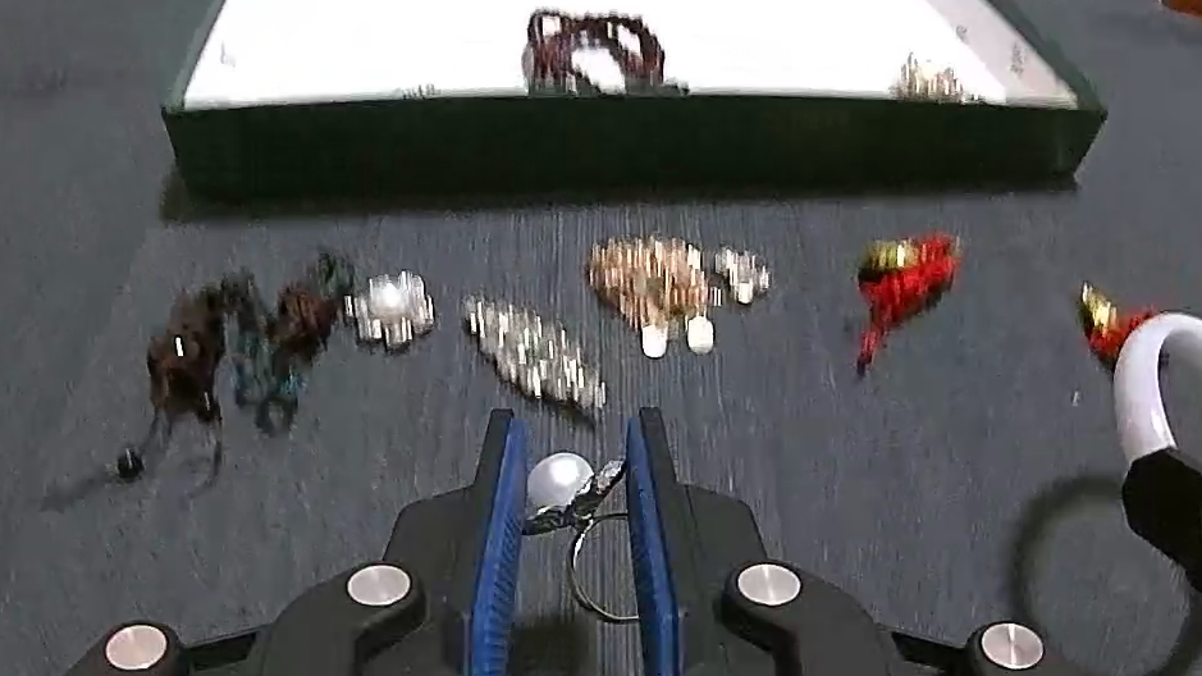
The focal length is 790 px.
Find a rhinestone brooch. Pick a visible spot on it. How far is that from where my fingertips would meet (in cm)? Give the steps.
Where the fingertips would meet: at (576, 446), depth ≈ 13.1 cm
Rhinestone brooch: at (394, 306), depth ≈ 19.6 cm
Forward = object depth - fingertip depth = 19.6 - 13.1 = 6.5 cm
Right of the fingertips ≈ -4.6 cm
Down from the fingertips ≈ -1.8 cm
Distance = √(forward² + right² + down²) = √(6.5² + (-4.6)² + (-1.8)²) = 8.2 cm
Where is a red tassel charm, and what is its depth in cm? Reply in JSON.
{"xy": [906, 277], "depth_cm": 21.0}
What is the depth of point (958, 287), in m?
0.22
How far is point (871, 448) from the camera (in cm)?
18.0
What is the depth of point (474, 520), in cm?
8.9
